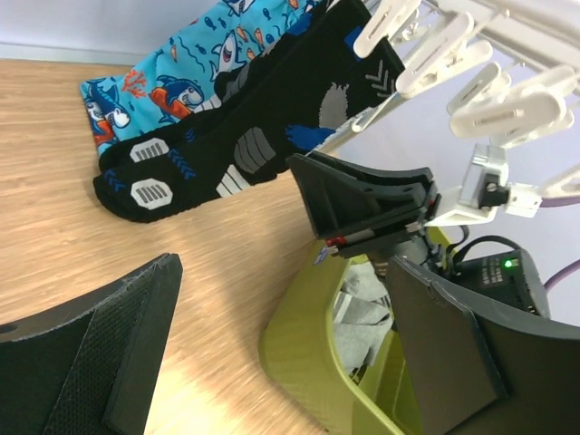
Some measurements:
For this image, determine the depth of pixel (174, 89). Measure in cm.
Estimated at 51.0 centimetres.
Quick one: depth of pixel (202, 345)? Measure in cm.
It's 45.8 centimetres away.
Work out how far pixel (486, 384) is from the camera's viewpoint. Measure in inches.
About 3.0 inches from the camera.
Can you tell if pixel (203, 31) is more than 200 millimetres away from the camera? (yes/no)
yes
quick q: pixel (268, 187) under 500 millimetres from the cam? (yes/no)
no
